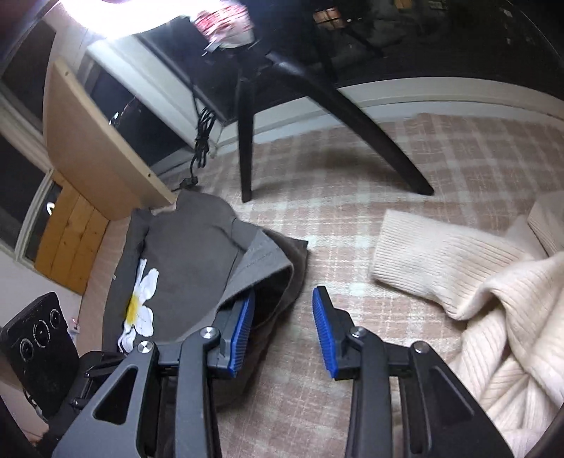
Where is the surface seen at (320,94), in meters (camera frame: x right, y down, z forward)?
(0.025, -0.094, 0.121)

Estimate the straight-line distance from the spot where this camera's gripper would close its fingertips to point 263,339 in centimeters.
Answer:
5.9

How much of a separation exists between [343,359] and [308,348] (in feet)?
0.298

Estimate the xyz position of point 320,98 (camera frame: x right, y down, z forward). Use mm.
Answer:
(25, -92, 123)

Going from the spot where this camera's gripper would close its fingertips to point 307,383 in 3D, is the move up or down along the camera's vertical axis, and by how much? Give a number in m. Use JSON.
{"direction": "down", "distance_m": 0.073}

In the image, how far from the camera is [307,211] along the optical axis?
0.205 meters

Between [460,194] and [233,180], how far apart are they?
0.859 ft

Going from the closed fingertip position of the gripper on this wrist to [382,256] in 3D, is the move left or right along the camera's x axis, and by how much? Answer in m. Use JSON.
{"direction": "right", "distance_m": 0.071}

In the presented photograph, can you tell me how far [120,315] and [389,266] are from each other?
41.0 centimetres

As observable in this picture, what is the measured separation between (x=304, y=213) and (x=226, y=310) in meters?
0.133

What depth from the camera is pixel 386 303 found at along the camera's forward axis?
0.137 m

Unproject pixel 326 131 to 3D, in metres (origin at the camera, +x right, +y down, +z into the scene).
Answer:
(0.053, -0.128, 0.240)

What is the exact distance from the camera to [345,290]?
156 mm

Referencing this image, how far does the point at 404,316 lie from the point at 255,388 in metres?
0.132

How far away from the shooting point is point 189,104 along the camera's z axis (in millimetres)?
301

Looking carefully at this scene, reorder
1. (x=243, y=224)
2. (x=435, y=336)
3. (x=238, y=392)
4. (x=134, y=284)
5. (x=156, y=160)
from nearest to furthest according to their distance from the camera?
1. (x=435, y=336)
2. (x=238, y=392)
3. (x=243, y=224)
4. (x=134, y=284)
5. (x=156, y=160)

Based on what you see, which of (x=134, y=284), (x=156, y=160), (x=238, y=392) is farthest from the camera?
(x=156, y=160)

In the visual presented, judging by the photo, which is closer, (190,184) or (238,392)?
(238,392)

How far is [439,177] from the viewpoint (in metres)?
0.149

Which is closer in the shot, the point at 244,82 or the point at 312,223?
the point at 244,82

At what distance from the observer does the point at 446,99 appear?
16.5 centimetres

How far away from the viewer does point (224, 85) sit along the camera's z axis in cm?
29.2

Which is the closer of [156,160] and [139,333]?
[139,333]

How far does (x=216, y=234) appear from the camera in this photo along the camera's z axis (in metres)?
0.242

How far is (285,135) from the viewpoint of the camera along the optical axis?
0.901 ft

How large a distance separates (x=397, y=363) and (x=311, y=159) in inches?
8.50

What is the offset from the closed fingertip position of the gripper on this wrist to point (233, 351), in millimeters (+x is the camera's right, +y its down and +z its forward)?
(-20, 6, -57)
